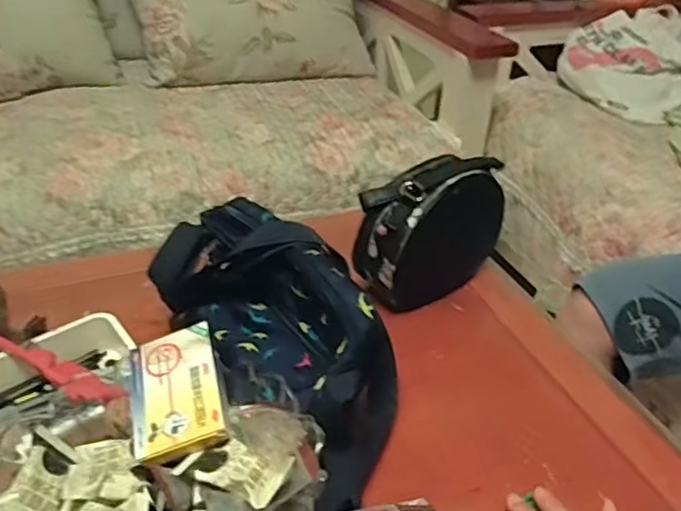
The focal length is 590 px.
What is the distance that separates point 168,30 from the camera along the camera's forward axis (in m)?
1.393

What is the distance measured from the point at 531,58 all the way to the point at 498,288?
973 millimetres

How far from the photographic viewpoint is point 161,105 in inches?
51.43

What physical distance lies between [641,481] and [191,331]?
15.83 inches

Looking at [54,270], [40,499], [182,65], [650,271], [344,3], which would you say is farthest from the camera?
[344,3]

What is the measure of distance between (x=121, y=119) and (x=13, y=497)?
0.977 m

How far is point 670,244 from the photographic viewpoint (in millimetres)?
977

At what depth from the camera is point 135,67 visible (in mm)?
1504

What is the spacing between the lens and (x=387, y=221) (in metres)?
0.618

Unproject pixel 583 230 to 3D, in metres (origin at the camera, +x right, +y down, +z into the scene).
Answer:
(0.456, -0.045, 1.104)

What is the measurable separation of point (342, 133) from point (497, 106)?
39.8cm

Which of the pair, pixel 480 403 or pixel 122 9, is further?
pixel 122 9

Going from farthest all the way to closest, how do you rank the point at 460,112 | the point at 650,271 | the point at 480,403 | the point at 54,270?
the point at 460,112, the point at 54,270, the point at 650,271, the point at 480,403

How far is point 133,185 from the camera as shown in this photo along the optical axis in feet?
3.496

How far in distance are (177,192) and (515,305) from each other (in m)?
0.657

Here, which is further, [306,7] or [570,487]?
[306,7]

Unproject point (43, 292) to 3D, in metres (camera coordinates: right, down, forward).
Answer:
(-0.505, 0.065, 1.012)

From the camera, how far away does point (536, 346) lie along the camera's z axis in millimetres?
630

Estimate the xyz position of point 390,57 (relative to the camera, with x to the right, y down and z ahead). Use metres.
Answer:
(0.130, -0.510, 1.576)

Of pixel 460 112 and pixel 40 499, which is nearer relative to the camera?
pixel 40 499

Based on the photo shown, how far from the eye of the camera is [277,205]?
3.755ft

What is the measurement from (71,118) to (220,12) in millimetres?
425

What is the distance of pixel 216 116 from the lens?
1265 mm
